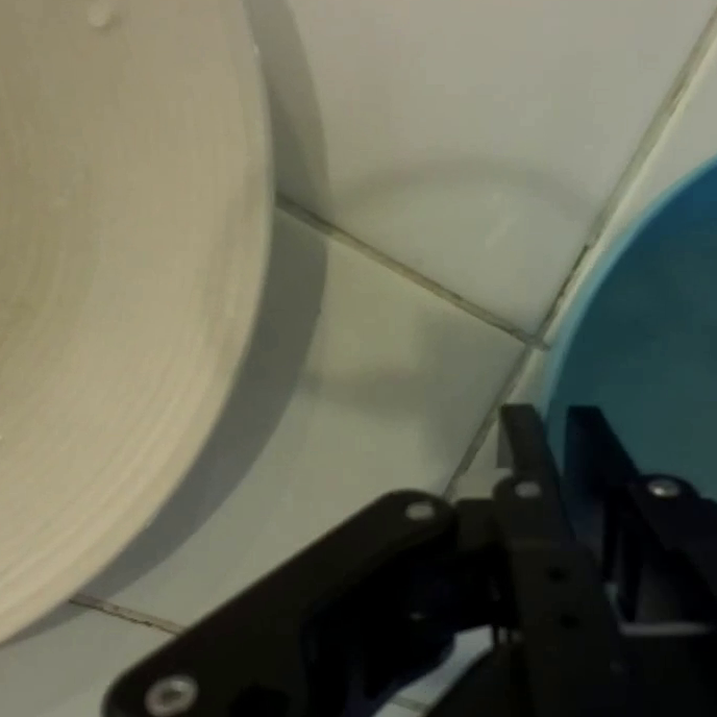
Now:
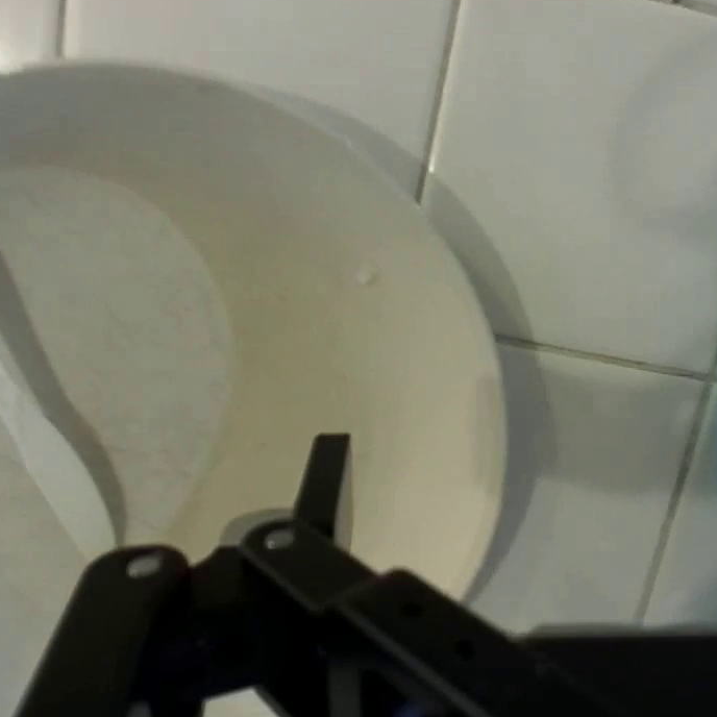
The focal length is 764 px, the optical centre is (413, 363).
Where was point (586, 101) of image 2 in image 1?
out of view
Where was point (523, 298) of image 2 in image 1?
[330, 156]
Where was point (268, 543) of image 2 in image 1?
on the gripper
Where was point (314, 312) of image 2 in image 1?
[4, 47]
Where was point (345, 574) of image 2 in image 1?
on the gripper
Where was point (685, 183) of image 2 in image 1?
[566, 79]
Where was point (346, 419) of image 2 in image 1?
[15, 240]
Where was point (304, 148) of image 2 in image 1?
out of view
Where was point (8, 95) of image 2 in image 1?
out of view
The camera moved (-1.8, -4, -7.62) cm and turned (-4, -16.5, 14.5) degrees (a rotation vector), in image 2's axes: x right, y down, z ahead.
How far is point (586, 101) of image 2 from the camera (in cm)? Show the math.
Match in image 1: out of view, so can't triangulate
Depth by eye ≈ 23.7 cm
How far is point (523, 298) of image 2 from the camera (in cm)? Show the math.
Match in image 1: (330, 156)
Lens distortion: small
With the camera's turn undone = (330, 156) rotated by (4, 16.5, -14.5) degrees = (492, 98)
Disparity in y = 98 − 298 = -200 px
Pixels from centre = 98 − 363 = -265 px
Depth = (focal length × move down − pixels from centre × move ahead) / disparity = (764 × (-4) − (-265) × (-7.62)) / (-200) = (-3056 − 2019.3) / (-200) = -5075.3 / (-200) = 25.4 cm
